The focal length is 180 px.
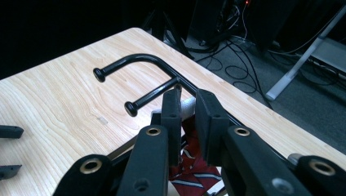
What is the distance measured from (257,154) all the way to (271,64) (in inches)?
69.66

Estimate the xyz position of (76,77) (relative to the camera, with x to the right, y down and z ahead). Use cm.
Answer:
(-21.7, -4.8, 39.8)

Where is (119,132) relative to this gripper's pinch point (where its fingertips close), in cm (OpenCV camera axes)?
(-10.4, 5.4, 20.8)

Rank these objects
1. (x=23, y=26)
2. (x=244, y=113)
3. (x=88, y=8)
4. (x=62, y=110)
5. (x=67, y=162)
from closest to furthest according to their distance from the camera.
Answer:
(x=67, y=162) → (x=62, y=110) → (x=244, y=113) → (x=23, y=26) → (x=88, y=8)

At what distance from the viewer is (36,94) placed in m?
0.359

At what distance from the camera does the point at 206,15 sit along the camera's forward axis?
1.404 metres

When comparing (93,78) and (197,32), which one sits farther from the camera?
(197,32)

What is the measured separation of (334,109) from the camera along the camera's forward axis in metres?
1.295

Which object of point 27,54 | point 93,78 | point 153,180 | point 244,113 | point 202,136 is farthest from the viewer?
point 27,54

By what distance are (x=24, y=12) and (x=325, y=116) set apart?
1.832 m

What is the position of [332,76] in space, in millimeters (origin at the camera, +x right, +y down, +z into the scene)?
(1407, -194, 1543)

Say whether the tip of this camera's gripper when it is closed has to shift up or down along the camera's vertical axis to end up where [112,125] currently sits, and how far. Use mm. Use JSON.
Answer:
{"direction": "down", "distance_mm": 42}

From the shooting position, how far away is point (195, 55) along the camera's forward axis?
1544 millimetres

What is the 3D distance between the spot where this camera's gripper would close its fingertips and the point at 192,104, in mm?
8

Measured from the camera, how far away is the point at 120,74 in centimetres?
41.5

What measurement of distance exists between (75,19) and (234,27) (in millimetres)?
1346

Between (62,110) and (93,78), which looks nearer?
(62,110)

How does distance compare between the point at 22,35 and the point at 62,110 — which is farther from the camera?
the point at 22,35

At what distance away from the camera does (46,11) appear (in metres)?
0.781

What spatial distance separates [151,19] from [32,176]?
49.10 inches

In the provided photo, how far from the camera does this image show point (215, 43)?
1544mm

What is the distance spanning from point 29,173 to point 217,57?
4.932 feet

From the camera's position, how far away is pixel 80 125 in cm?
32.2

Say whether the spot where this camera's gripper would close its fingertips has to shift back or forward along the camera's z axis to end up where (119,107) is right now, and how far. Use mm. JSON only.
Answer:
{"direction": "forward", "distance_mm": 243}

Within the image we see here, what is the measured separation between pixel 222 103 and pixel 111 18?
0.997 metres

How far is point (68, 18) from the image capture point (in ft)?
2.871

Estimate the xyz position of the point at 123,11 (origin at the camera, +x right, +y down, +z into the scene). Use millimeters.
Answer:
(-318, -567, 1153)
